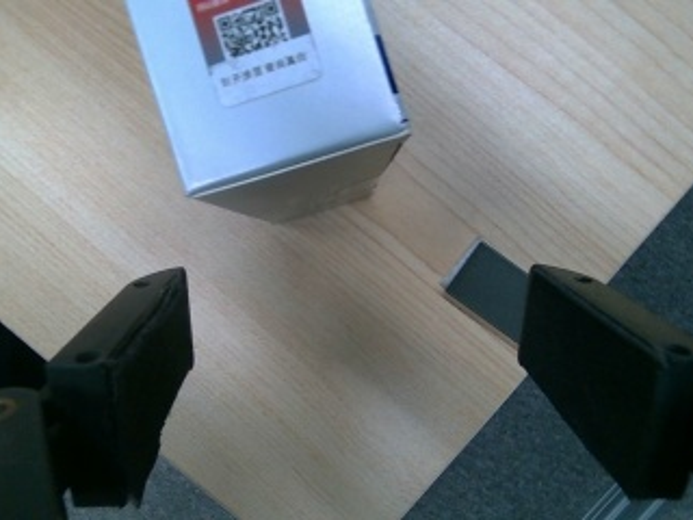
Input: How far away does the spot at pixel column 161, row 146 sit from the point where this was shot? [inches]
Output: 6.0 in
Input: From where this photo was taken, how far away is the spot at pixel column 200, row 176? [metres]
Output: 0.069 m
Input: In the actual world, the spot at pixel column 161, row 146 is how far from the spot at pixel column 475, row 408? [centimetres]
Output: 13.5 cm
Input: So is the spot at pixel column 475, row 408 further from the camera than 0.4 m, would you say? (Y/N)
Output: N
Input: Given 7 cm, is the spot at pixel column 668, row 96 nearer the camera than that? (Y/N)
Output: N
